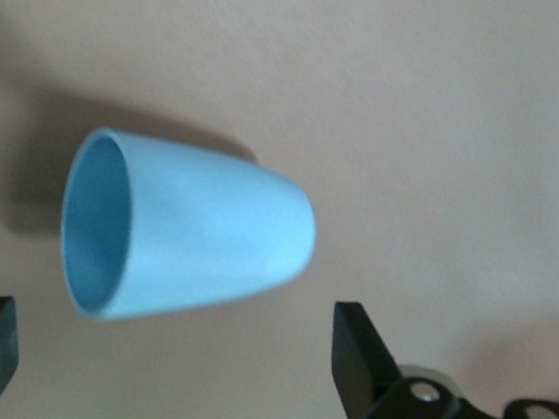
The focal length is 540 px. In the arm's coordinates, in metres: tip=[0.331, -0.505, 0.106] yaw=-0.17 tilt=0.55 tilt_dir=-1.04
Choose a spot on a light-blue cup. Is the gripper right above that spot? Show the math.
Light-blue cup: at (173, 226)
Spot straight below the gripper: (139, 255)
Gap right in the picture ≈ 0.016 m
Gap up in the picture ≈ 0.003 m
Picture right, in the arm's axes = (cos(yaw), sin(yaw)) = (cos(-0.17), sin(-0.17)) = (0.986, -0.169)
Picture up, in the arm's axes = (-sin(yaw), cos(yaw)) = (0.169, 0.986)
Move = gap right × picture right + gap up × picture up = 0.016 × (0.986, -0.169) + 0.003 × (0.169, 0.986) = (0.016, 0.000) m
New position = tip + move = (0.331, -0.505) + (0.016, 0.000) = (0.347, -0.505) m
Length of the move = √(0.016² + 0.000²) = 0.016 m
Lined up (within 0.02 m)? 0.016 < 0.02, so yes
